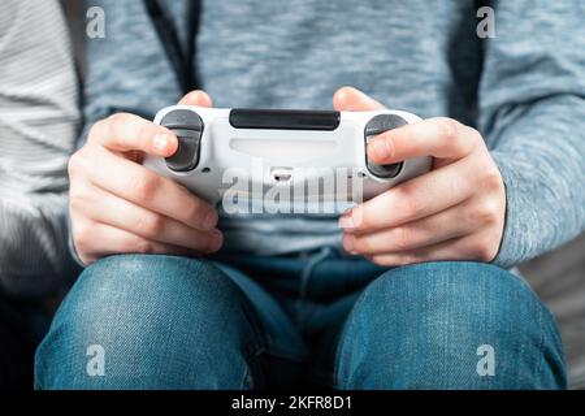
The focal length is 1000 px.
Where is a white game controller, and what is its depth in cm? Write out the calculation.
Position in the image: (280, 150)
Edge pixels: (147, 157), (430, 160)
Span in pixels = √((430 − 147)² + (160 − 157)²) = 283 px
Real span ≈ 15.8 cm
Distance from the camera = focal length × real span / span in pixels = 1000 × 15.8 / 283 = 55.8 cm
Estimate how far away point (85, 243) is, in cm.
61.6
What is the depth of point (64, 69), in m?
0.721
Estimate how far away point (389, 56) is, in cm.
69.8
